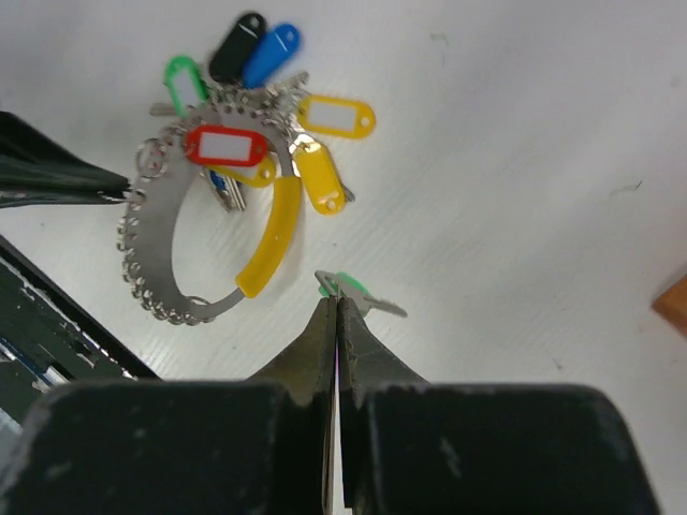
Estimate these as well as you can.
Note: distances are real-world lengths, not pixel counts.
Input: Compute the norm of the vector from the spot at pixel (447, 149) to the spot at pixel (676, 223). Reply in plain English.
Output: The actual distance between the spot at pixel (447, 149) and the spot at pixel (676, 223) is close to 13 cm.
Input: Which of these two is further from the camera: the spot at pixel (676, 223), the spot at pixel (62, 267)? Reply in plain English.
Output: From the camera's viewpoint, the farther of the spot at pixel (676, 223) and the spot at pixel (62, 267) is the spot at pixel (62, 267).
Input: I'm checking: the spot at pixel (447, 149) further than 60 cm from the camera?
Output: no
Input: The spot at pixel (629, 34) — depth? Reply in plain English.
Output: The spot at pixel (629, 34) has a depth from the camera of 22 cm.
Input: How far off is the spot at pixel (433, 218) from whoever took this picture? Reply in plain English.
Output: The depth of the spot at pixel (433, 218) is 26 cm.
